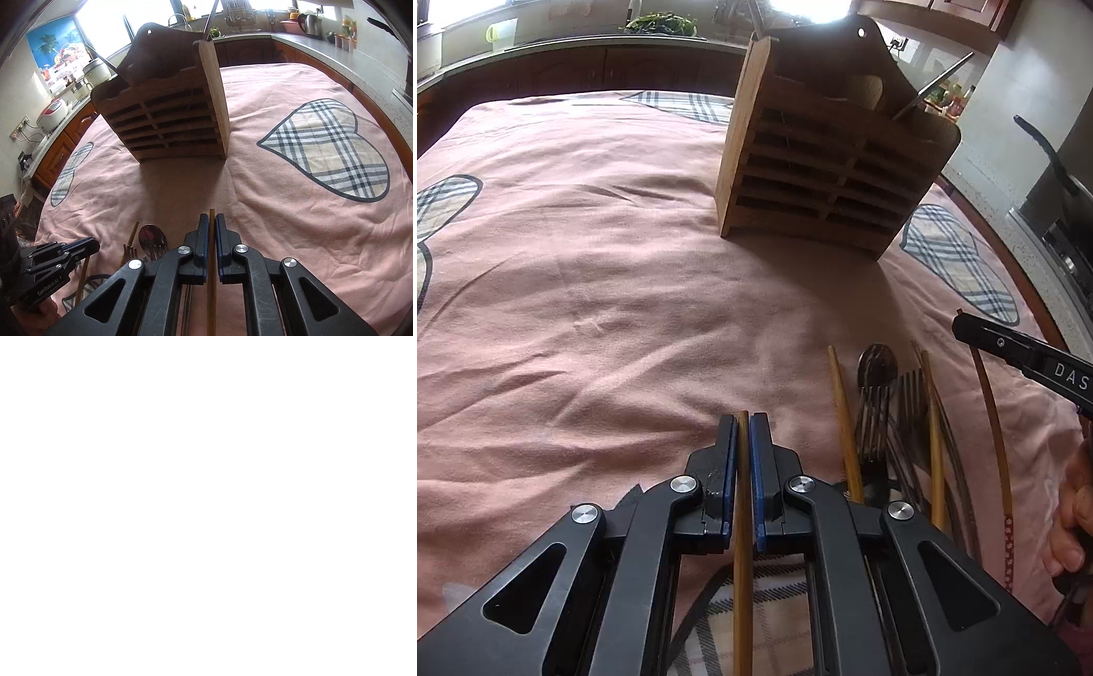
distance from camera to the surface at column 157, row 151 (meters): 0.209
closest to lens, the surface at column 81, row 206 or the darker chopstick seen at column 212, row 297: darker chopstick seen at column 212, row 297
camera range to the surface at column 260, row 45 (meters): 0.814
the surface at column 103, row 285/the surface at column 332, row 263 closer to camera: surface at column 103, row 285
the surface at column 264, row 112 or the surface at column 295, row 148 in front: surface at column 295, row 148
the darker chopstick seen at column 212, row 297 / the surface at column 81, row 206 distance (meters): 0.262
